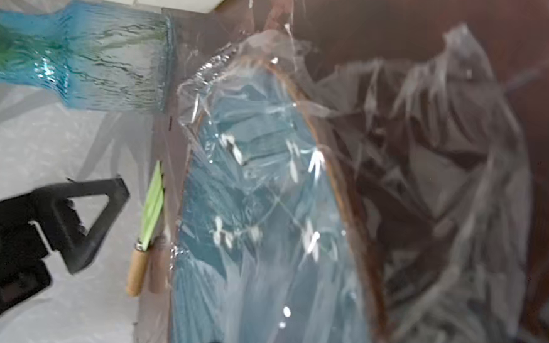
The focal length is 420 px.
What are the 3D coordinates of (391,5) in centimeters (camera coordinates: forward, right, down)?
(11.7, 3.4, -4.5)

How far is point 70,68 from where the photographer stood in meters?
0.487

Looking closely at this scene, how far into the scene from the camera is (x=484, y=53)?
3.42 inches

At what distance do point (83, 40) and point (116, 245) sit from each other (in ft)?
1.151

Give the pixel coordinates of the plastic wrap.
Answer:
(441,157)

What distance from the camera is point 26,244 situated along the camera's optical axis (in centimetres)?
33.4

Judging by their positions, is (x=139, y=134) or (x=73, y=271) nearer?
(x=73, y=271)

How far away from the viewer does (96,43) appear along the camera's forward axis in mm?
488

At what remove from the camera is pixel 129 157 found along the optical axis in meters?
0.708

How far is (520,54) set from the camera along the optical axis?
0.079 metres

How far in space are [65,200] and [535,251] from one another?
0.331 metres

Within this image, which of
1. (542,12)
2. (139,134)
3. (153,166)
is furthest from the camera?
(139,134)

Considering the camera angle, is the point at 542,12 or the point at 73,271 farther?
the point at 73,271

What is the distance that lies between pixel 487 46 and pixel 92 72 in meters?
0.485

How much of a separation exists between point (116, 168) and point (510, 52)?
69.2cm

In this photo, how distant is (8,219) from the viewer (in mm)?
319

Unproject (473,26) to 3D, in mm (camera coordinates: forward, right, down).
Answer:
(89, 45, -31)

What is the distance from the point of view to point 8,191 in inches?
26.10
